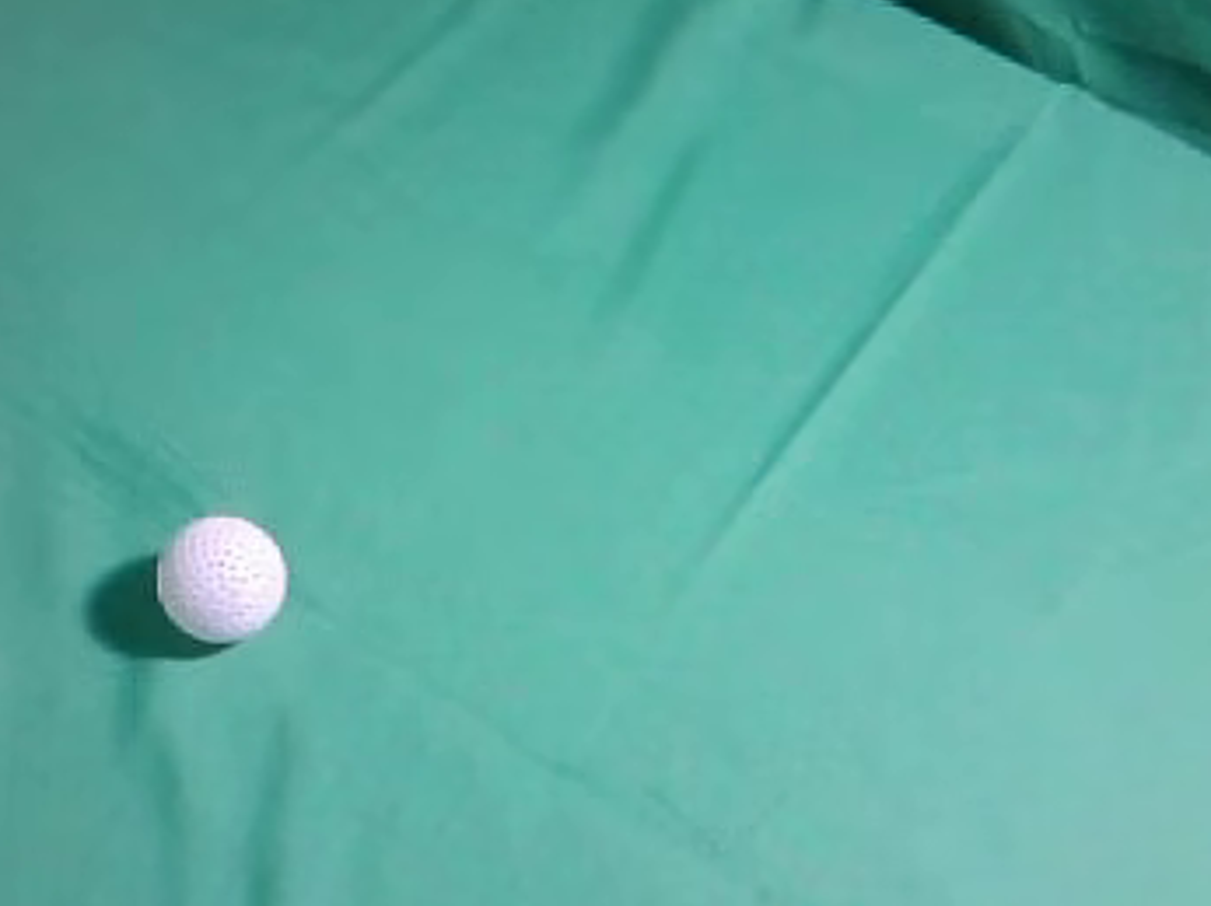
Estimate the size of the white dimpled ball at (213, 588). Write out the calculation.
Real span: about 4.1 cm
Edges: (177, 625), (269, 533)
Span in pixels = sqrt((269 - 177)^2 + (625 - 533)^2) = 130 px
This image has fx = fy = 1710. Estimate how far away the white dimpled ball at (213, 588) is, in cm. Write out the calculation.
Distance from the camera = focal length * real span / span in pixels = 1710 * 4.1 / 130 = 53.9 cm
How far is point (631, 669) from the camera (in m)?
0.562
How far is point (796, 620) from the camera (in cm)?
57.2
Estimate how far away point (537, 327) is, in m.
0.633
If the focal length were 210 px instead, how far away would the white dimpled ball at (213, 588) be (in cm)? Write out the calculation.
Distance from the camera = focal length * real span / span in pixels = 210 * 4.1 / 130 = 6.6 cm
